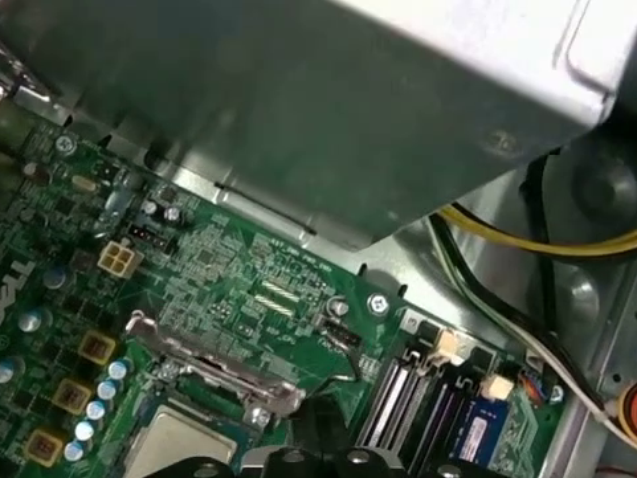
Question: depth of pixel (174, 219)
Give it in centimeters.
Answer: 18.4 cm

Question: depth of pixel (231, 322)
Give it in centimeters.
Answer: 19.1 cm

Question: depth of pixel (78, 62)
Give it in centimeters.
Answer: 13.5 cm

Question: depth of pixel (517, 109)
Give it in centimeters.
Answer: 6.5 cm

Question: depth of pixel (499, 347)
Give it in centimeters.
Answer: 20.3 cm

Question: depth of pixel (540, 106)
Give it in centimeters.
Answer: 6.2 cm

